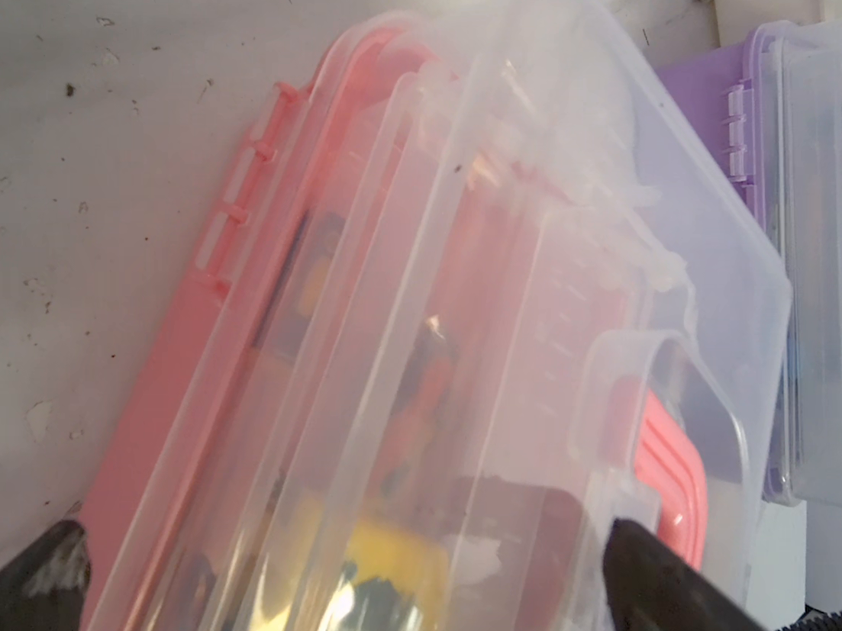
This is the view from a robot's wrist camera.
Question: What side-to-side motion aligns the claw with the purple toolbox at pixel <742, 124>? Reply in plain English.
Answer: Estimate: 22.5 centimetres to the right.

Question: In the camera on the hand, the purple toolbox at pixel <742, 124> is how much up or down from the gripper center line? Reply in plain English.
Answer: 1.9 centimetres up in the tool frame.

Question: how much further forward from fingertips to the purple toolbox at pixel <742, 124>
Reply in plain English.
Answer: Approx. 23.5 centimetres.

